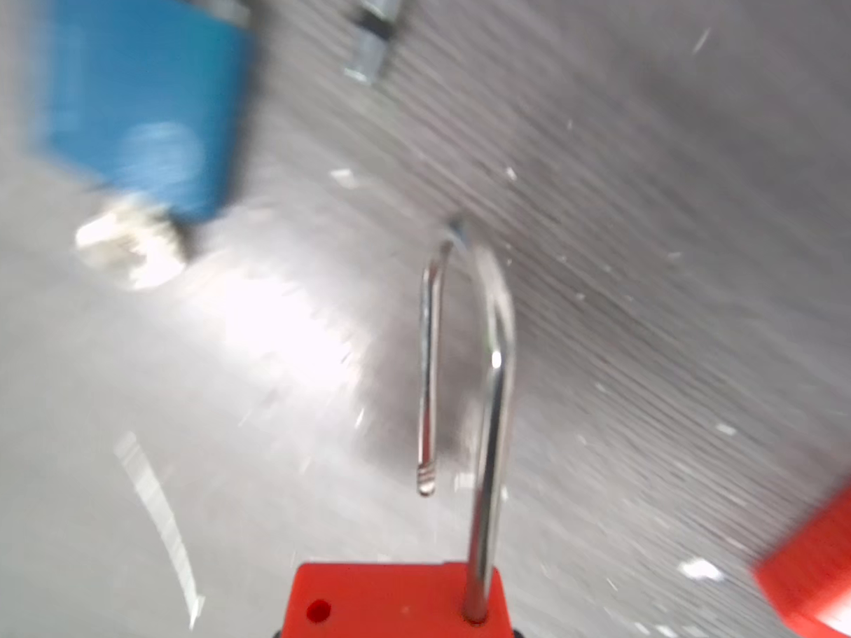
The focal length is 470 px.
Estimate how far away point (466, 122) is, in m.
0.098
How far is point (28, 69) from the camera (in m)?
0.100
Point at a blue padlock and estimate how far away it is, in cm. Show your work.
Pixel: (144, 60)
Edge pixels: (37, 82), (242, 100)
Size in the image = sqrt((242 - 37)^2 + (100 - 82)^2) = 206 px
True size: about 3.8 cm
Distance = focal length * true size / size in the image = 470 * 3.8 / 206 = 8.7 cm
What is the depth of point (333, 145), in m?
0.102
